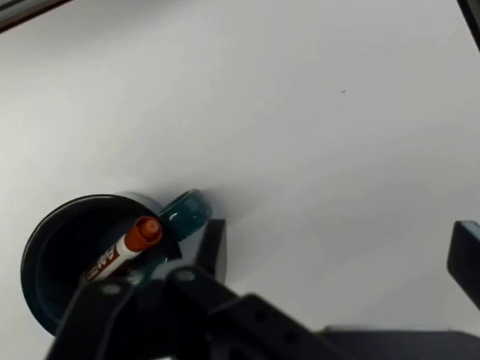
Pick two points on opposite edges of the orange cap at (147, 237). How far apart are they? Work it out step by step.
Physical span ≈ 1.7 cm
Edge pixels: (133, 227), (155, 243)
Span in the image = √((155 - 133)² + (243 - 227)²) = 27 px
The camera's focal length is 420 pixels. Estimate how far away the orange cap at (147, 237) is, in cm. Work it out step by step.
Depth = focal length · physical span / span in the image = 420 · 1.7 / 27 = 26.4 cm
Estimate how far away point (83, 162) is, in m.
0.363
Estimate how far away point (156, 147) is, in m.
0.373
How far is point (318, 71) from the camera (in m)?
0.394
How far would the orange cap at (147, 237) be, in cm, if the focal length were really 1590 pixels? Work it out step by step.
Depth = focal length · physical span / span in the image = 1590 · 1.7 / 27 = 100.1 cm
